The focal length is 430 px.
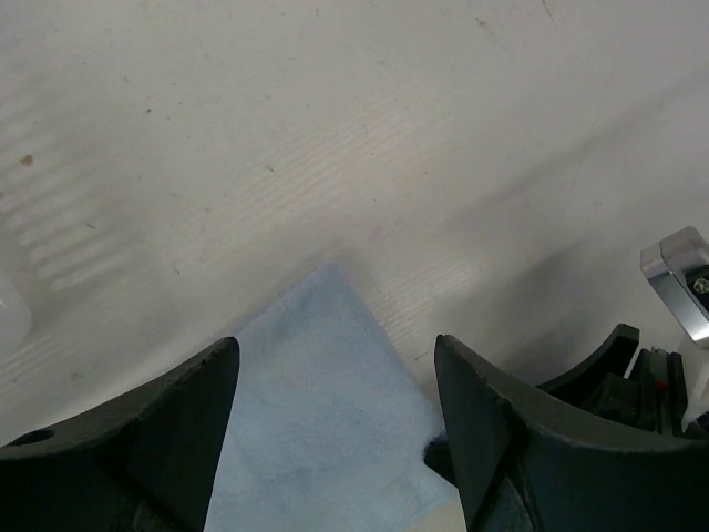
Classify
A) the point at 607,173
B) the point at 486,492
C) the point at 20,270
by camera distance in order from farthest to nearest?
the point at 607,173 → the point at 20,270 → the point at 486,492

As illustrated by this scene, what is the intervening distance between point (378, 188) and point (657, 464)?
229 millimetres

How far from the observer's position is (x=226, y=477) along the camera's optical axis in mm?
268

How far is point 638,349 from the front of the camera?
0.965 ft

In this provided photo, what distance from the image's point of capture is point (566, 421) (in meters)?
0.08

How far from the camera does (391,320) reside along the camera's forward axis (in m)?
0.27

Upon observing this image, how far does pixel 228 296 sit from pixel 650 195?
0.28 m

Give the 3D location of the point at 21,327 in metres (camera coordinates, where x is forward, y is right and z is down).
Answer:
(0.245, -0.196, 0.033)

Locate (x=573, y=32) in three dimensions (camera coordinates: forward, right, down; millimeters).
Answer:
(264, 131, -147)

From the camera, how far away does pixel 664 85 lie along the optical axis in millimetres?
275

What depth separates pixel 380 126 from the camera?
0.26 metres

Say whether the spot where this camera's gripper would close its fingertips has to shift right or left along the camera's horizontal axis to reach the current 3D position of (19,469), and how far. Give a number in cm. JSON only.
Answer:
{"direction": "left", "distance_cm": 3.2}

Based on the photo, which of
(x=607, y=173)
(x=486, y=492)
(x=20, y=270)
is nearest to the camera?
(x=486, y=492)

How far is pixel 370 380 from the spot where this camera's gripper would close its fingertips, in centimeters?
13.4

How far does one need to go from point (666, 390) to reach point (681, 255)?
60mm

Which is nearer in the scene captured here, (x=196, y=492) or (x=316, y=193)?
(x=196, y=492)

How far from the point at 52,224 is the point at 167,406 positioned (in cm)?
21.0

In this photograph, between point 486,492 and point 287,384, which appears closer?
point 486,492

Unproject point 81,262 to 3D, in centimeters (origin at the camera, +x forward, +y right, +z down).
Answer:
(24.6, -16.1, -0.4)

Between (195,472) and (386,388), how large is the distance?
0.18 m

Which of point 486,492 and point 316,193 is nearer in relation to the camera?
point 486,492

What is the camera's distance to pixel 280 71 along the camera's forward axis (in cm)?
24.7

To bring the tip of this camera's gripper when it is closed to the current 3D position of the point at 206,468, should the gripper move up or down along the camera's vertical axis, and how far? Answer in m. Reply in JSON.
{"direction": "down", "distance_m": 0.029}

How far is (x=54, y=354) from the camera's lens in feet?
0.82

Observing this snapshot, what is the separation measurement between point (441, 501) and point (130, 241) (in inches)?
10.13

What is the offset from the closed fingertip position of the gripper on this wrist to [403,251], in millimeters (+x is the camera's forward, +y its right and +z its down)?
(119, 34, -36)

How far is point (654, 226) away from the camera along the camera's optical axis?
0.28 m
